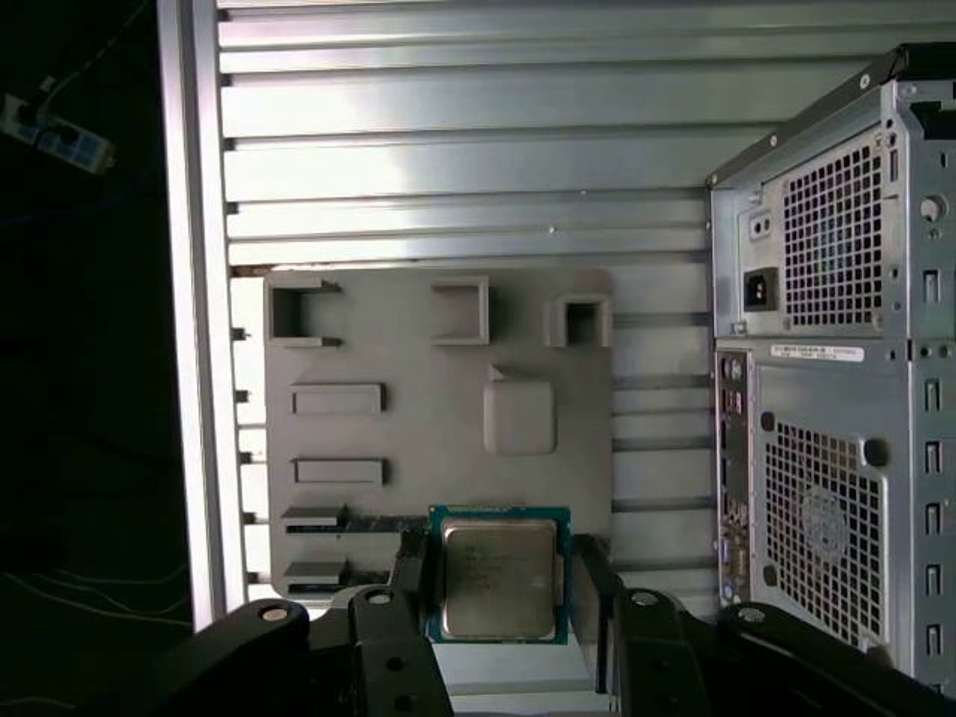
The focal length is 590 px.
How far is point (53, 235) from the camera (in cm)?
117.6
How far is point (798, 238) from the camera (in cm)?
29.4
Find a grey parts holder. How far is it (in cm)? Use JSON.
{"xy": [442, 399], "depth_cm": 37.1}
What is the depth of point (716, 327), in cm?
36.8
